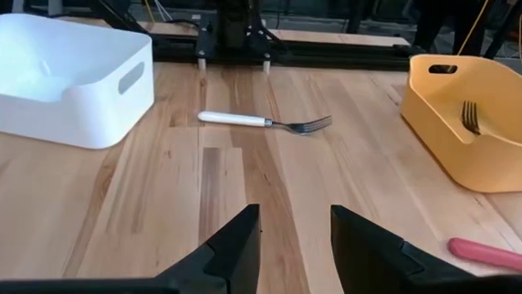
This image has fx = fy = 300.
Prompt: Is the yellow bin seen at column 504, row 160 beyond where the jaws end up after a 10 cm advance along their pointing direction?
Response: yes

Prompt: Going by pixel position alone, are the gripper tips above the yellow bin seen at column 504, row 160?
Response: no

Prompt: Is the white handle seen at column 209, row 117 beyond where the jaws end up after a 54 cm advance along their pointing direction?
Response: no

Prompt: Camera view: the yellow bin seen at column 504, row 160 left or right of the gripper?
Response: right

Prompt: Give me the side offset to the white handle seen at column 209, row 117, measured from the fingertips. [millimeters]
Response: left by 90 mm

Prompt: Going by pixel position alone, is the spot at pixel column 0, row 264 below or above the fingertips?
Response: below

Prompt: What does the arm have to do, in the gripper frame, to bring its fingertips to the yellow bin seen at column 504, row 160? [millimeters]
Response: right by 218 mm, then down by 42 mm, then forward by 176 mm

